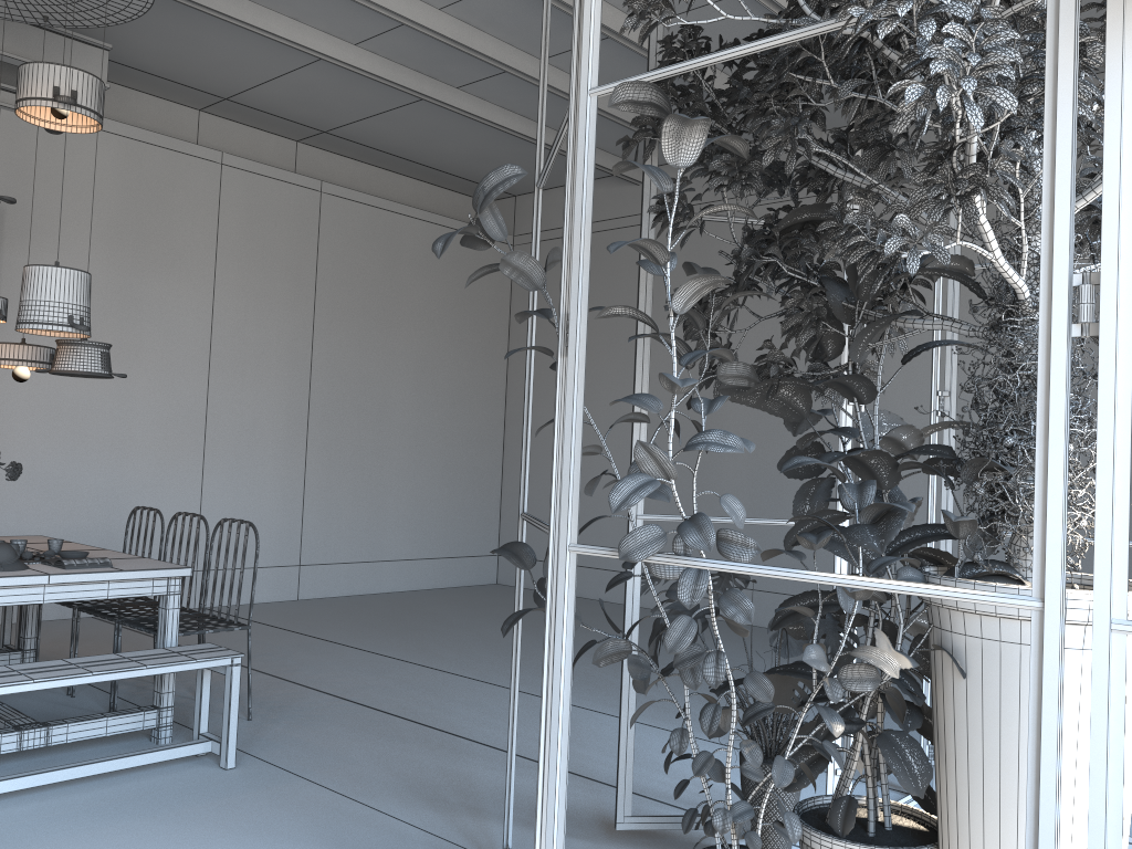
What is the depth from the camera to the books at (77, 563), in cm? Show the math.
Edge pixels: (43, 562), (112, 563)
Physical size across the view ≈ 30.5 cm
Apparent size = sqrt((112 - 43)^2 + (563 - 562)^2) = 69 px
Focal length ≈ 980 px
Depth = focal length * physical size / apparent size = 980 * 30.5 / 69 = 433.2 cm
